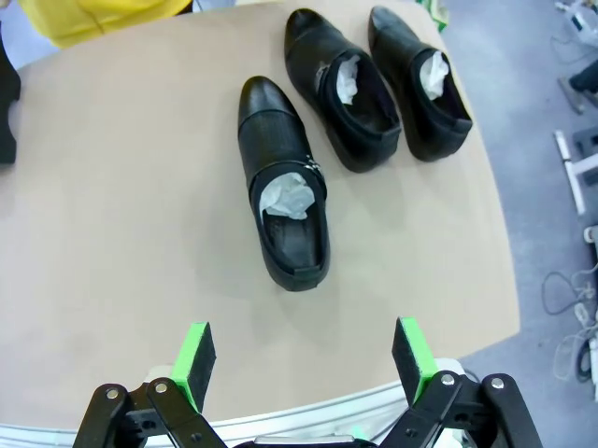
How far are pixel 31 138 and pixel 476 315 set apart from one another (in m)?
0.720

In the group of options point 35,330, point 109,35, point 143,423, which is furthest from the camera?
point 109,35

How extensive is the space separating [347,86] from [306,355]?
0.333 m

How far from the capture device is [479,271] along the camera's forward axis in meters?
0.440

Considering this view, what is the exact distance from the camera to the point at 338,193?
43.2 cm

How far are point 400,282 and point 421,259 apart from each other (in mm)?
43

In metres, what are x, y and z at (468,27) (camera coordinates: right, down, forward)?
(1.015, -1.220, 1.589)

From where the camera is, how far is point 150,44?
433 mm

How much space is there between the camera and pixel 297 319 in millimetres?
404

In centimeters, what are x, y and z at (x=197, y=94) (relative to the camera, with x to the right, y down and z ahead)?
(-14.1, -18.9, 42.9)

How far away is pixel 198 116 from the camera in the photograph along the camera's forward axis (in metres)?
0.425

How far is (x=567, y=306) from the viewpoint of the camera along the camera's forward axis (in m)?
1.414

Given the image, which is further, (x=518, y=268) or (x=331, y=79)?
(x=518, y=268)

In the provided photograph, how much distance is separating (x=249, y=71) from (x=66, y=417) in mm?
563

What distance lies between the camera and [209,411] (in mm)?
375

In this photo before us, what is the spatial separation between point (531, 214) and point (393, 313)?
4.928 ft

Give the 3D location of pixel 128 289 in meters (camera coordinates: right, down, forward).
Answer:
(-0.214, 0.074, 0.385)

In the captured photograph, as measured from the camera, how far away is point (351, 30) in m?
0.473

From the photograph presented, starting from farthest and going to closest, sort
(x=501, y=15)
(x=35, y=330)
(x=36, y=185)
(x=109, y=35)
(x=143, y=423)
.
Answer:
(x=501, y=15)
(x=109, y=35)
(x=36, y=185)
(x=35, y=330)
(x=143, y=423)

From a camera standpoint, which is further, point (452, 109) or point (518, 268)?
point (518, 268)

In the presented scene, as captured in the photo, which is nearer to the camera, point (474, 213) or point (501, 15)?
point (474, 213)

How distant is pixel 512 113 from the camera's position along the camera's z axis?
1.529 metres

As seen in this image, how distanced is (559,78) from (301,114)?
2.312m
